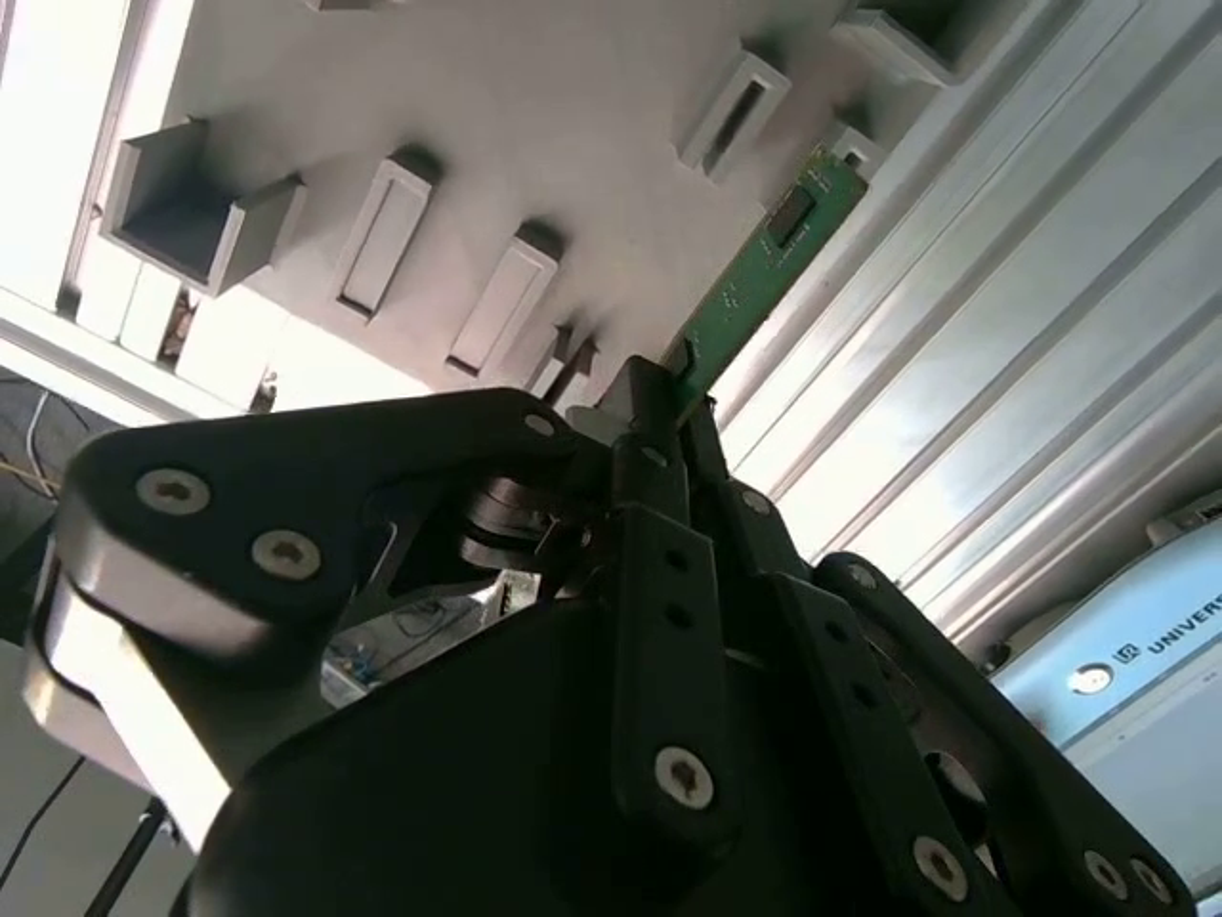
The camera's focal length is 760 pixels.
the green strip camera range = 14.4 cm
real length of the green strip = 5.2 cm
